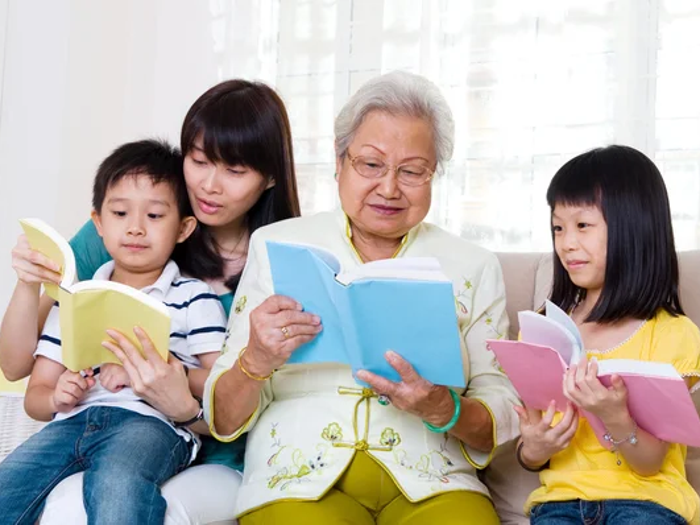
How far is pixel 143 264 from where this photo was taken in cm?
205

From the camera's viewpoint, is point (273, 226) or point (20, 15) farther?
point (20, 15)

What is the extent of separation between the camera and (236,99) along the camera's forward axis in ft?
7.20

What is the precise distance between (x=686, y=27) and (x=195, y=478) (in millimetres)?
2928

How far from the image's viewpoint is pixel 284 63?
14.5 feet

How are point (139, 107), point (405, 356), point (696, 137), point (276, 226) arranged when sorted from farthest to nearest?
point (139, 107) > point (696, 137) > point (276, 226) > point (405, 356)

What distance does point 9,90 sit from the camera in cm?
416

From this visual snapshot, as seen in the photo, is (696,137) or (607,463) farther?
(696,137)

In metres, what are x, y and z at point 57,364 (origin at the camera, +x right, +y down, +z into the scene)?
(-0.64, 0.22, 1.98)

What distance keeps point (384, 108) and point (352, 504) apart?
0.80 meters

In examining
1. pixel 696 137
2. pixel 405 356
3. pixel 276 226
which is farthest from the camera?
pixel 696 137

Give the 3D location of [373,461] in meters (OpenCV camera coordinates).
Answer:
(0.05, 0.38, 1.76)

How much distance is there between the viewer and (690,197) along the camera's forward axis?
12.2 feet

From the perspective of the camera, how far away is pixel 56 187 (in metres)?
4.07

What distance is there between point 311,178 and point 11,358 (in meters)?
2.47

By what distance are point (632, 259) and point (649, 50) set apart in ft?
7.26

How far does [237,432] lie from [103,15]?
304 cm

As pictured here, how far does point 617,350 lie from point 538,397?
0.26 meters

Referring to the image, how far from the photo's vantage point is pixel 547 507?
1.80m

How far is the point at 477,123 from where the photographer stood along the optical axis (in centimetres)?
403

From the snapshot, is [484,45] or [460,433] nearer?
[460,433]

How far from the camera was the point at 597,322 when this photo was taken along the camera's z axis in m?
1.92

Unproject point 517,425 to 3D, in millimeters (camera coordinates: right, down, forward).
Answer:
(340, 331, 1859)
